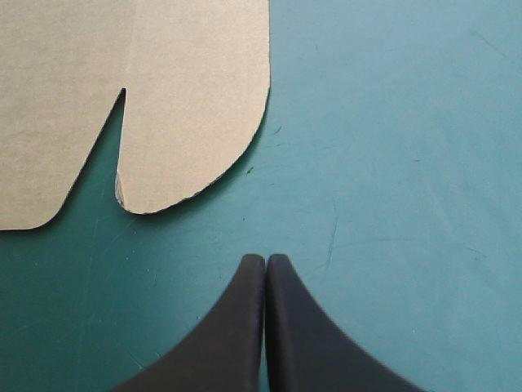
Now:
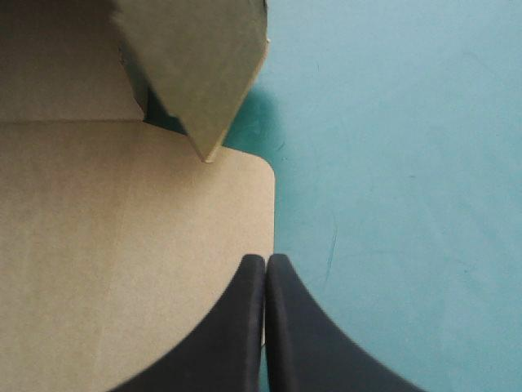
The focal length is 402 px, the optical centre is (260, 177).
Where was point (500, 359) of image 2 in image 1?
[513, 351]
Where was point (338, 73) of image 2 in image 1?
[337, 55]
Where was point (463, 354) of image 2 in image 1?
[474, 346]
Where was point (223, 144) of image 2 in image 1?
hidden
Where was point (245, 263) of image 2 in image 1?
on the gripper
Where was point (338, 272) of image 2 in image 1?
[340, 261]
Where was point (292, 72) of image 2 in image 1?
[289, 54]
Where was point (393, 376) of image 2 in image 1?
on the gripper
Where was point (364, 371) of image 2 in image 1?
on the gripper
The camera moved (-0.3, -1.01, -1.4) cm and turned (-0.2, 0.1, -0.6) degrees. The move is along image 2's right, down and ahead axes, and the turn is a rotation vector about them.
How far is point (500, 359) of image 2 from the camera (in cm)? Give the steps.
In image 1: (513, 351)
Lens distortion: small
Without the rotation = (513, 351) rotated by (0.2, -0.1, 0.6) degrees = (510, 352)
Shift in x = 510 - 500 = 10 px
Pixels from centre = 510 - 260 = 250 px
Depth = (focal length * move right - pixels from centre * move ahead) / shift = (402 * (-0.3) - 250 * (-1.4)) / 10 = (-120.6 - (-350)) / 10 = 229.4 / 10 = 22.9 cm
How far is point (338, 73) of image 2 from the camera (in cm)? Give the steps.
In image 1: (337, 55)
Lens distortion: small
Without the rotation = (337, 55) rotated by (0.2, -0.1, 0.6) degrees = (338, 54)
Shift in y = 54 - 73 = -19 px
Pixels from centre = 54 - 177 = -123 px
Depth = (focal length * move down - pixels from centre * move ahead) / shift = (402 * (-1.01) - (-123) * (-1.4)) / (-19) = (-406.02 - 172.2) / (-19) = -578.22 / (-19) = 30.4 cm
